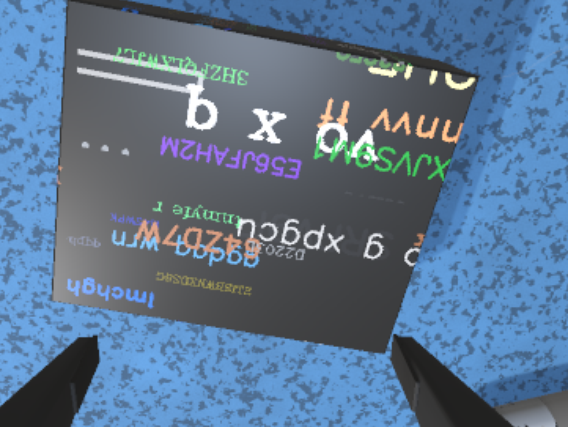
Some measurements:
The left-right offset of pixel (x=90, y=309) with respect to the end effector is 2.9 inches to the left.
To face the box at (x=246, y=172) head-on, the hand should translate 0.0 inches to the right and 0.7 inches up.
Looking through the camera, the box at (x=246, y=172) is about 6.7 inches away.
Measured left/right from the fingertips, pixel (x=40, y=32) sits 3.1 inches to the left.
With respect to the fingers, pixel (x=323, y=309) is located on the right.
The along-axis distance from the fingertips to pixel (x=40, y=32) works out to 4.3 inches.
